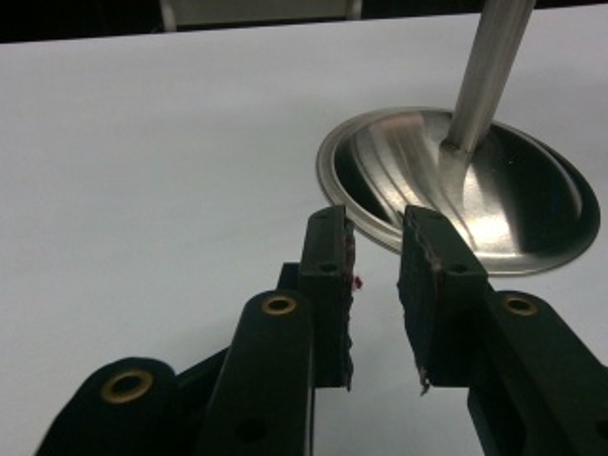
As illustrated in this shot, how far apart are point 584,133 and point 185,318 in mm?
274

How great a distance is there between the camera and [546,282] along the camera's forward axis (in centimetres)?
16.4

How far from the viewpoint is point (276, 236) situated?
0.589ft

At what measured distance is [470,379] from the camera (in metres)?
0.077

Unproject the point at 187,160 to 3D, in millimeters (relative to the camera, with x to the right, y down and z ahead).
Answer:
(-60, -35, 220)

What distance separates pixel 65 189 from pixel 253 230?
9.2cm

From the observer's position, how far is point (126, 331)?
144 mm

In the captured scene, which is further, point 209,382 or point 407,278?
point 407,278

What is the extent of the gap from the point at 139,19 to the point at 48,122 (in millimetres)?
1865

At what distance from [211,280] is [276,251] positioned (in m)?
0.029

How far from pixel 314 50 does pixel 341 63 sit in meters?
0.035

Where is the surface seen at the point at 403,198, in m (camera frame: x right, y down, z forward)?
(0.048, -0.014, 0.195)

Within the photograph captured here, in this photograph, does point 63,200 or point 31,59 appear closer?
point 63,200

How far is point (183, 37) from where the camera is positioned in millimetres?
356

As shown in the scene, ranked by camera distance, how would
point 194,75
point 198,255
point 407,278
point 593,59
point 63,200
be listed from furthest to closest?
1. point 593,59
2. point 194,75
3. point 63,200
4. point 198,255
5. point 407,278

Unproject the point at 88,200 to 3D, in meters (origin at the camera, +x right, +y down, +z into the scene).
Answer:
(-0.097, -0.012, 0.193)

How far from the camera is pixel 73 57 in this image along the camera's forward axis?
1.025 ft

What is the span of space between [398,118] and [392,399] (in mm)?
175

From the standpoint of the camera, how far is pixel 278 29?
1.256 feet

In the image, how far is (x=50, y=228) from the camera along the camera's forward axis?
0.589 ft

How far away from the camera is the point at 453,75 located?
0.325 metres

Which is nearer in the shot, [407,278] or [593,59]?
[407,278]

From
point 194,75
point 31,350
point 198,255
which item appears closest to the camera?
point 31,350
